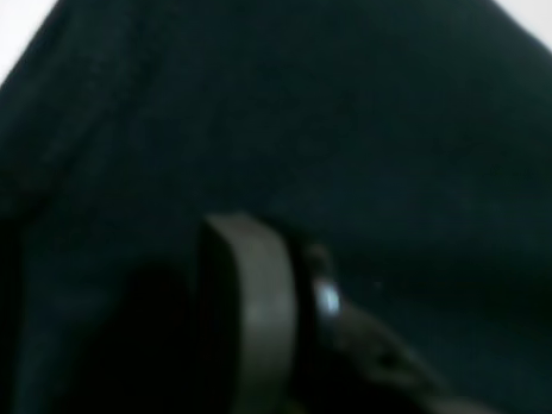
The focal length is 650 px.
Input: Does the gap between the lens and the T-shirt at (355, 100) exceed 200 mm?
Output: Nope
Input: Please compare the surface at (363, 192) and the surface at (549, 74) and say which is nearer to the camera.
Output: surface at (363, 192)
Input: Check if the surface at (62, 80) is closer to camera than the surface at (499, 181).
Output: Yep
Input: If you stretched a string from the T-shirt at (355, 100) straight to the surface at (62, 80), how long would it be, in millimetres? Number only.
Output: 65
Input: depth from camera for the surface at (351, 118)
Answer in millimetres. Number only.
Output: 155
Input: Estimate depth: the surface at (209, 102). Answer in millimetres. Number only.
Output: 139
